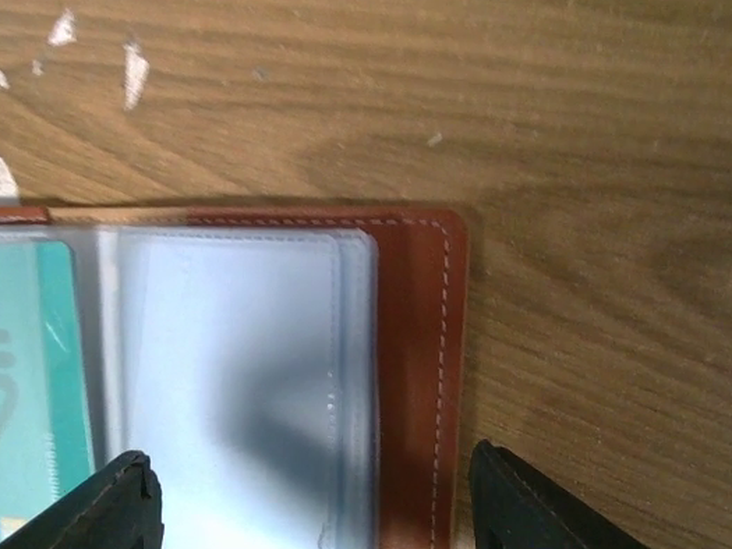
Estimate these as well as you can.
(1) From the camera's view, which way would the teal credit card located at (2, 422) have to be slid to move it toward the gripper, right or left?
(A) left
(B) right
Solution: (B) right
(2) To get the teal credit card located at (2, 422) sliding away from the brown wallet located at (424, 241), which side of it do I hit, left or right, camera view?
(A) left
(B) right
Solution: (B) right
